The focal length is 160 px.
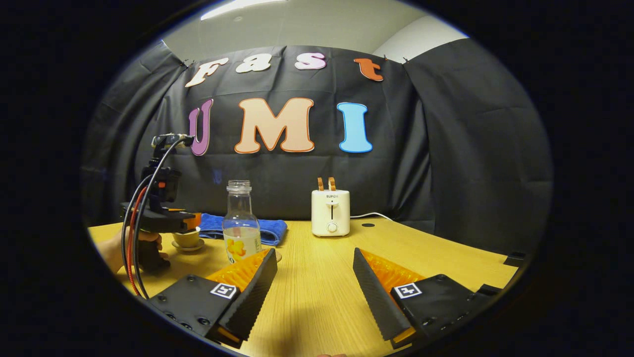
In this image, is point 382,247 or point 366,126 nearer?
point 382,247

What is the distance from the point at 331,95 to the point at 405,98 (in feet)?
1.548

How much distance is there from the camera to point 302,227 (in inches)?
25.38

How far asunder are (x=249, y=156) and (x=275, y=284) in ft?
2.096

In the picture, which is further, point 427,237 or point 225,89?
point 225,89

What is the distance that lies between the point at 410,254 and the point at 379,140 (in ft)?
2.062

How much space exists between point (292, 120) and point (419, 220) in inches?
35.30

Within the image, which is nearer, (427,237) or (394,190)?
(427,237)

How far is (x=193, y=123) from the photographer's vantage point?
0.617 metres

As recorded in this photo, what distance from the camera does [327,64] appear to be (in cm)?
75.9

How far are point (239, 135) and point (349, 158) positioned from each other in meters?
0.561

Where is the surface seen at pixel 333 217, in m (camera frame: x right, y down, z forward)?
(0.048, 0.129, 0.492)

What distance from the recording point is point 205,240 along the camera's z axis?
0.362 m

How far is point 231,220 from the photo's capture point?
0.677 ft

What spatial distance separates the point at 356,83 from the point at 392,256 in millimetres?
988

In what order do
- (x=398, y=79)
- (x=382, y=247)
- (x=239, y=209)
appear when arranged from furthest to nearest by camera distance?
(x=398, y=79) → (x=382, y=247) → (x=239, y=209)

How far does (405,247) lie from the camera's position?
0.351 metres

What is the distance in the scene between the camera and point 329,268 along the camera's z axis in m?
0.281

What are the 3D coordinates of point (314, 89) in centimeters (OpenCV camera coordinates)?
(-1.8, -58.1, 72.7)

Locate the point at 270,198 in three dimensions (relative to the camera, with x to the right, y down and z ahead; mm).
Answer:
(-228, 84, 722)

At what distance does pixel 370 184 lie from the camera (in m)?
0.741

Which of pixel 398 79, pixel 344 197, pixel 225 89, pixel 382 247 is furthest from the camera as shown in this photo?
pixel 398 79

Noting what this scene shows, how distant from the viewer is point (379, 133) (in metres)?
0.737
